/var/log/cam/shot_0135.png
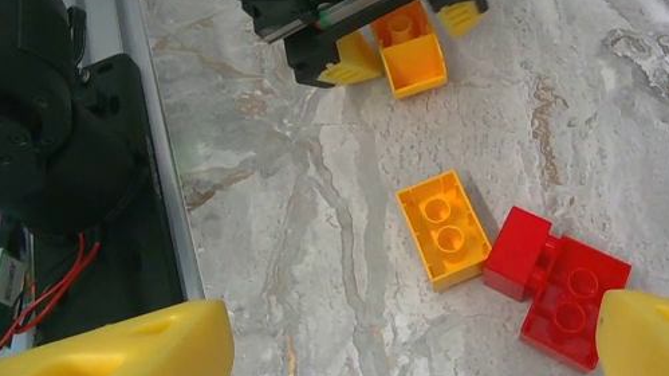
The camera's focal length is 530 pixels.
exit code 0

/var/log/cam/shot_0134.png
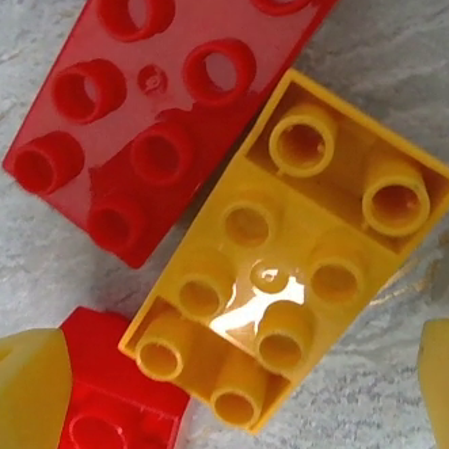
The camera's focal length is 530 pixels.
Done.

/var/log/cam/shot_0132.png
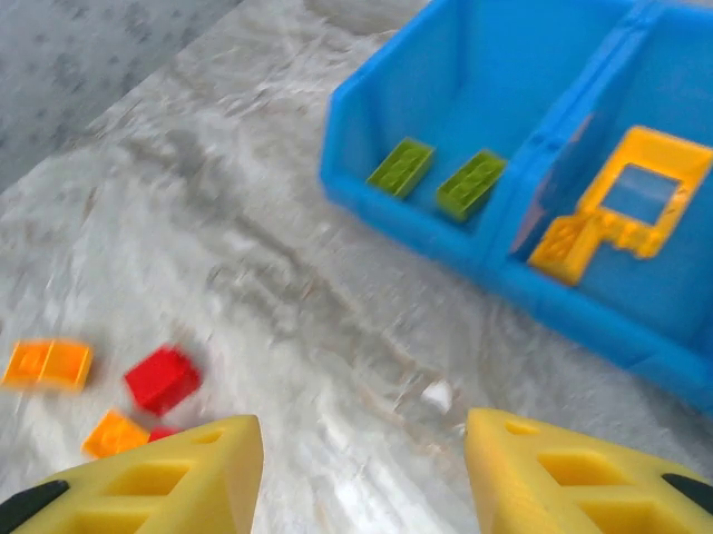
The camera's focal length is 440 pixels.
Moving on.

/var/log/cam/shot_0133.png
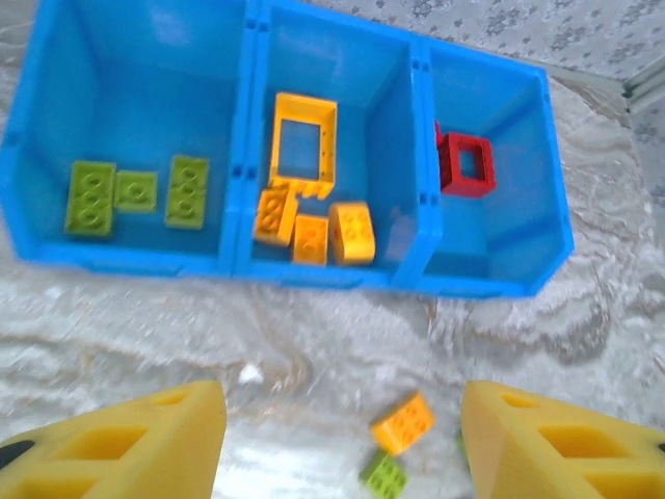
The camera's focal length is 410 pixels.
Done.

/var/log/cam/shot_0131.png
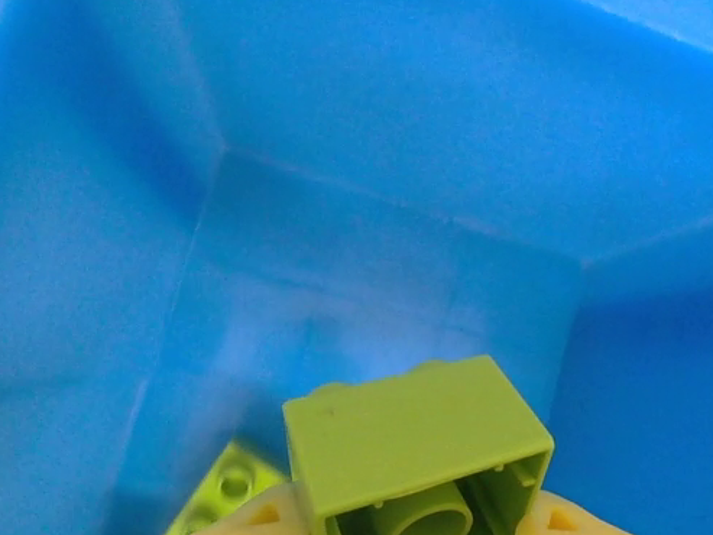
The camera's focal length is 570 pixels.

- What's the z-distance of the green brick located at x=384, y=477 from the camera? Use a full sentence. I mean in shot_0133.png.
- The green brick located at x=384, y=477 is at a depth of 362 millimetres.
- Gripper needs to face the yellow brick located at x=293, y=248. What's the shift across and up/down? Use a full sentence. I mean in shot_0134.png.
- The lateral and vertical move bringing the gripper in line with the yellow brick located at x=293, y=248 is 8 millimetres to the right and 21 millimetres up.
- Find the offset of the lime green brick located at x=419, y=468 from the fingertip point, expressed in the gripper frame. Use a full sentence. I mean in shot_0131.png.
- My fingers reach the lime green brick located at x=419, y=468 once I move 1 millimetre to the right, 25 millimetres up and 14 millimetres back.
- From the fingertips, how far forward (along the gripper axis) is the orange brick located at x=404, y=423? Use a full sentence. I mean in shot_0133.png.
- Along where the gripper points, the separation between its tips and the orange brick located at x=404, y=423 is 204 millimetres.
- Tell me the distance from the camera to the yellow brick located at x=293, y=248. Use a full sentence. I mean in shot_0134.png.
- Looking through the camera, the yellow brick located at x=293, y=248 is about 86 millimetres away.
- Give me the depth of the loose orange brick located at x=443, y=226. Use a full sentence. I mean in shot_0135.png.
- From the look of it, the loose orange brick located at x=443, y=226 is 251 millimetres from the camera.
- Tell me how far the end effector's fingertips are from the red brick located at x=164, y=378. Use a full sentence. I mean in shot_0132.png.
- From the end effector fingertips to the red brick located at x=164, y=378 it is 265 millimetres.
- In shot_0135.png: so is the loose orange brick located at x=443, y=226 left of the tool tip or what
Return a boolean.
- False
